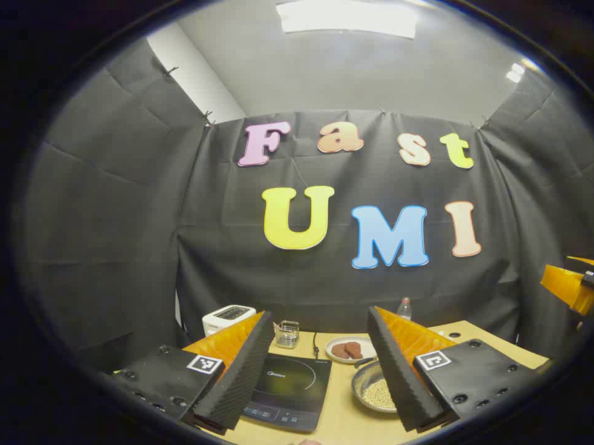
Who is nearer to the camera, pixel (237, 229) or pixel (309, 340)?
pixel (309, 340)
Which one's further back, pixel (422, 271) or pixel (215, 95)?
pixel (215, 95)
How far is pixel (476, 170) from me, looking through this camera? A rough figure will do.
around 75 cm
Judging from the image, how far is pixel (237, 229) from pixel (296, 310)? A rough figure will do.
around 53 cm
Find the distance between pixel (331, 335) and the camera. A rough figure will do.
around 75 cm
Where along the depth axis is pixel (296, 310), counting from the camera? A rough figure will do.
around 83 cm
